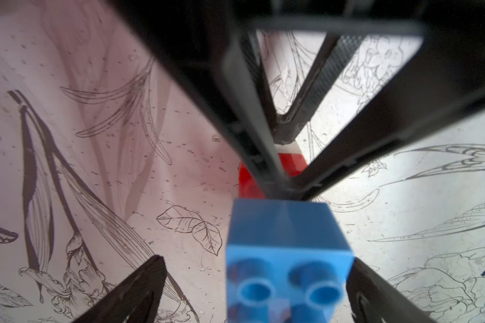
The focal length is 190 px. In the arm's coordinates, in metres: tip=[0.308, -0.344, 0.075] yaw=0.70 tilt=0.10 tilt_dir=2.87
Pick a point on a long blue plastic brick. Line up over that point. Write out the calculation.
Long blue plastic brick: pixel (289, 254)
Going straight down, the gripper lands at: (261, 196)
Error right in the picture ≈ 0.010 m
Error up in the picture ≈ 0.046 m, after correcting for the viewing angle (in raw pixels, the point is below the landing spot)
Picture right, in the arm's axes = (cos(yaw), sin(yaw)) = (cos(0.70), sin(0.70)) = (0.765, 0.644)
Picture up, in the arm's axes = (-sin(yaw), cos(yaw)) = (-0.644, 0.765)
Move = error right × picture right + error up × picture up = 0.010 × (0.765, 0.644) + 0.046 × (-0.644, 0.765) = (-0.022, 0.042) m
New position = tip + move = (0.308, -0.344) + (-0.022, 0.042) = (0.286, -0.302) m
Length of the move = √((-0.022)² + 0.042²) = 0.047 m
Already lined up (within 0.02 m)? 0.047 ≥ 0.02, so no
